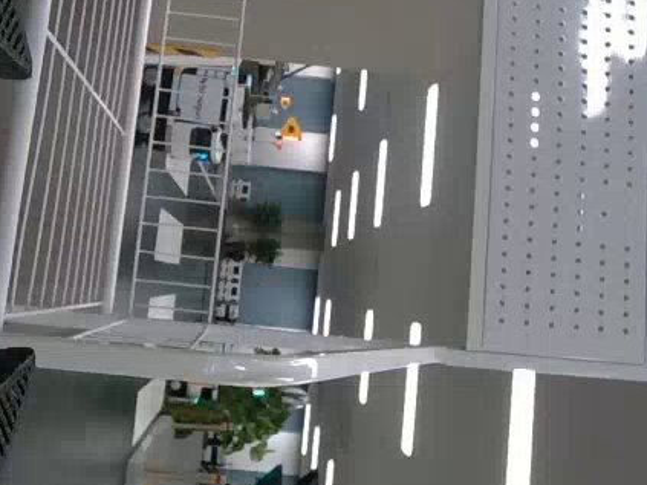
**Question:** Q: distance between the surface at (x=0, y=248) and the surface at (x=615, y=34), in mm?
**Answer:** 618

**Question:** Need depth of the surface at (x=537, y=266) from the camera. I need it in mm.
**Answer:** 610

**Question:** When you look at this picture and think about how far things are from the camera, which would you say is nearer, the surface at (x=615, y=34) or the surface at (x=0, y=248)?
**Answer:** surface at (x=0, y=248)

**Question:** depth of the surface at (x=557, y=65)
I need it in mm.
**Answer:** 627

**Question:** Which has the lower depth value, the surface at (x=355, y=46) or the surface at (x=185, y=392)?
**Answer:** surface at (x=355, y=46)

